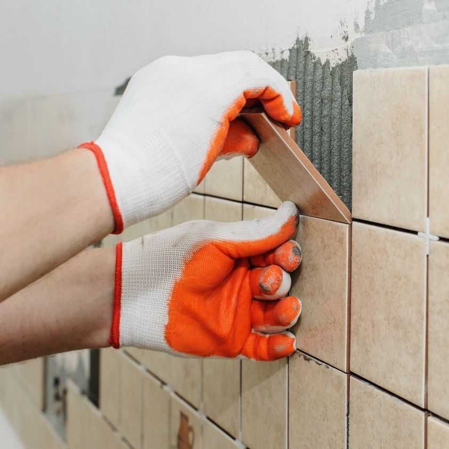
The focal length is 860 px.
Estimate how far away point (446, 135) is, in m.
0.704
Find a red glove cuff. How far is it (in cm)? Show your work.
Position in the image: (106, 184)
Opposite edges: (91, 140), (121, 231)
Size in the image = sqrt((121 - 91)**2 + (231 - 140)**2) = 96 px
Physical size ~ 7.8 cm
Distance from the camera = focal length * physical size / size in the image = 860 * 7.8 / 96 = 69.9 cm
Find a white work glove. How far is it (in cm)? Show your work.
Position in the image: (182, 128)
Opposite edges: (106, 187), (267, 64)
Size in the image = sqrt((267 - 106)**2 + (187 - 64)**2) = 203 px
Physical size ~ 17.4 cm
Distance from the camera = focal length * physical size / size in the image = 860 * 17.4 / 203 = 73.7 cm
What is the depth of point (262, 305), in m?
0.912
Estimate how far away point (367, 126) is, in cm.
77.5
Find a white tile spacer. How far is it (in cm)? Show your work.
Position in the image: (427, 235)
Opposite edges: (427, 217), (428, 254)
Size in the image = sqrt((428 - 427)**2 + (254 - 217)**2) = 37 px
Physical size ~ 3.2 cm
Distance from the camera = focal length * physical size / size in the image = 860 * 3.2 / 37 = 74.4 cm
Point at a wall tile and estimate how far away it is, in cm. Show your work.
Position in the image: (389, 309)
Opposite edges: (381, 227), (397, 393)
Size in the image = sqrt((397 - 381)**2 + (393 - 227)**2) = 167 px
Physical size ~ 15.0 cm
Distance from the camera = focal length * physical size / size in the image = 860 * 15.0 / 167 = 77.2 cm
